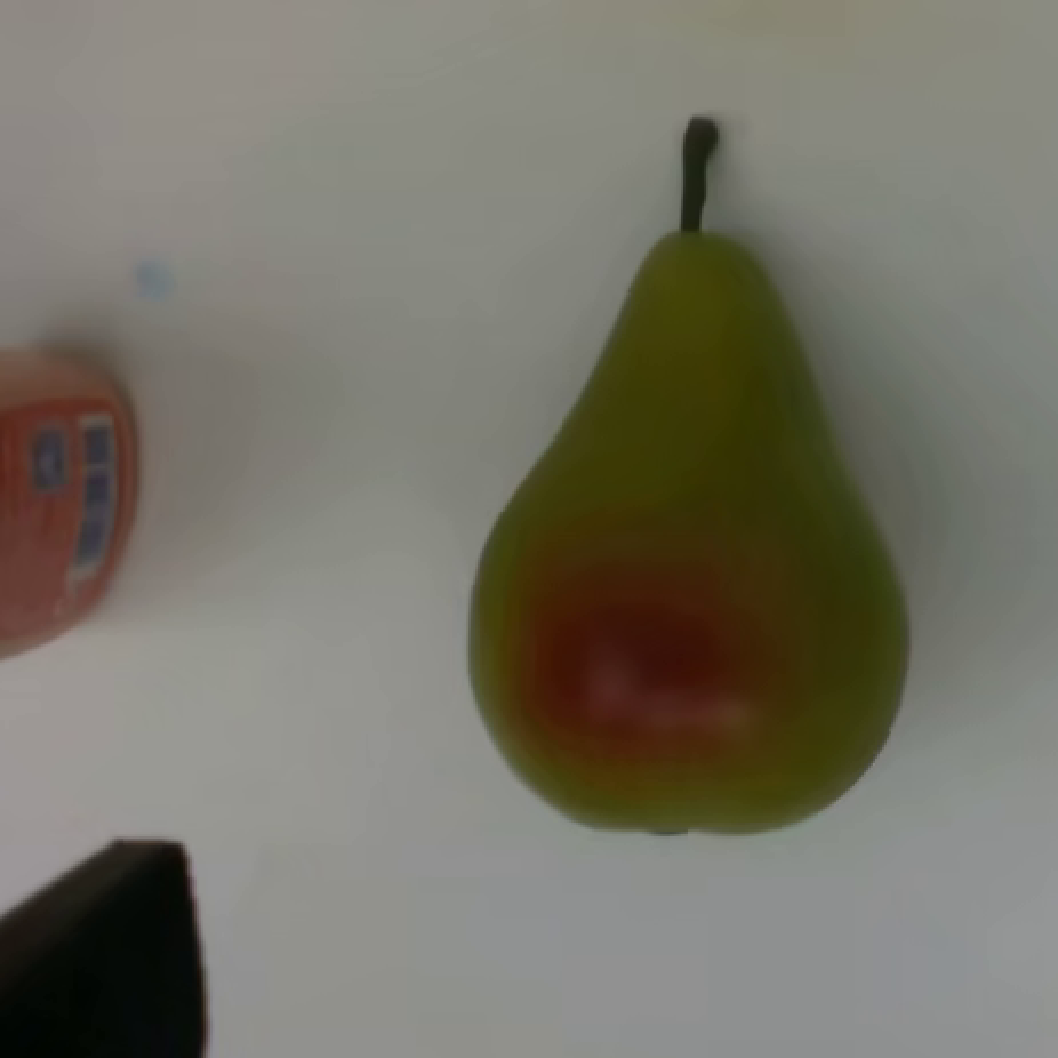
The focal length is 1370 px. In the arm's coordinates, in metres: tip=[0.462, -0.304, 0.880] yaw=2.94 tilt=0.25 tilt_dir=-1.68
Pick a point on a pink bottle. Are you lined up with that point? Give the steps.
Pink bottle: pixel (49, 503)
Spot straight below the gripper: (751, 690)
Error right in the image ≈ -0.120 m
Error up in the image ≈ 0.022 m
Image right, in the arm's axes = (cos(yaw), sin(yaw)) = (cos(2.94), sin(2.94)) = (-0.980, 0.200)
Image up, in the arm's axes = (-sin(yaw), cos(yaw)) = (-0.200, -0.980)
Move = error right · image right + error up · image up = -0.120 · (-0.980, 0.200) + 0.022 · (-0.200, -0.980) = (0.113, -0.046) m
New position = tip + move = (0.462, -0.304) + (0.113, -0.046) = (0.575, -0.350) m
Distance to move = √(0.113² + (-0.046)²) = 0.122 m
Lined up (within 0.02 m)? 0.122 ≥ 0.02, so no
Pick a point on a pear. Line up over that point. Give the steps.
Pear: pixel (686, 574)
Spot straight below the gripper: (751, 690)
Error right in the image ≈ -0.009 m
Error up in the image ≈ 0.017 m
Image right, in the arm's axes = (cos(yaw), sin(yaw)) = (cos(2.94), sin(2.94)) = (-0.980, 0.200)
Image up, in the arm's axes = (-sin(yaw), cos(yaw)) = (-0.200, -0.980)
Move = error right · image right + error up · image up = -0.009 · (-0.980, 0.200) + 0.017 · (-0.200, -0.980) = (0.005, -0.018) m
New position = tip + move = (0.462, -0.304) + (0.005, -0.018) = (0.467, -0.322) m
Distance to move = √(0.005² + (-0.018)²) = 0.019 m
Lined up to begin with (within 0.02 m)? 0.019 < 0.02, so yes
